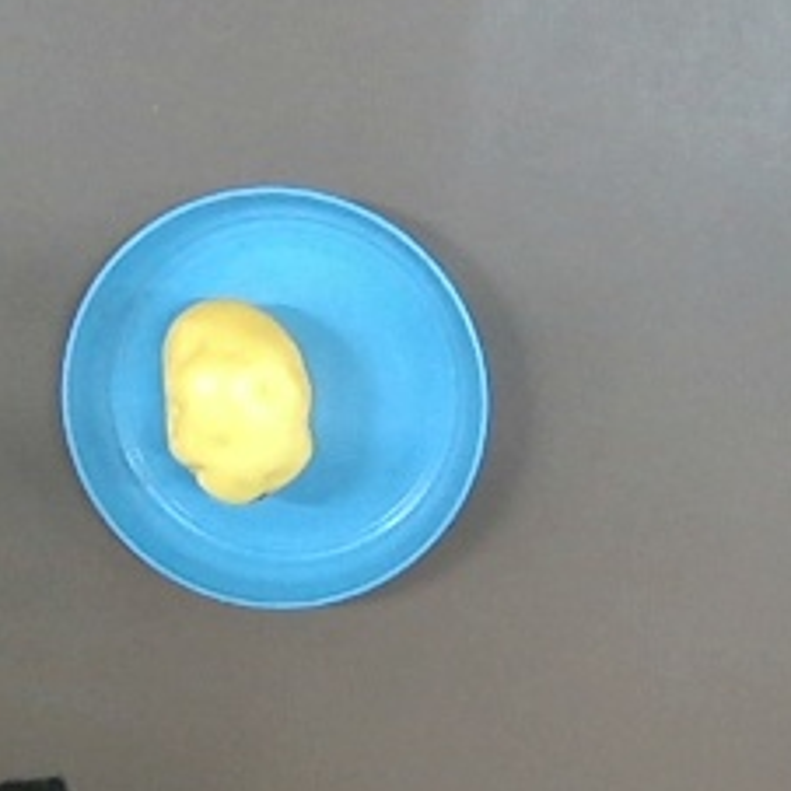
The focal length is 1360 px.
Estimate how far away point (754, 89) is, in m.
0.624
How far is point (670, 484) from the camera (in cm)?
64.6
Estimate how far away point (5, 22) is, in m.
0.625
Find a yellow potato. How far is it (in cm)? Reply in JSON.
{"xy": [239, 386], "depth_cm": 58.9}
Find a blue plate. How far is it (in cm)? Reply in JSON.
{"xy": [379, 320], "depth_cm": 63.0}
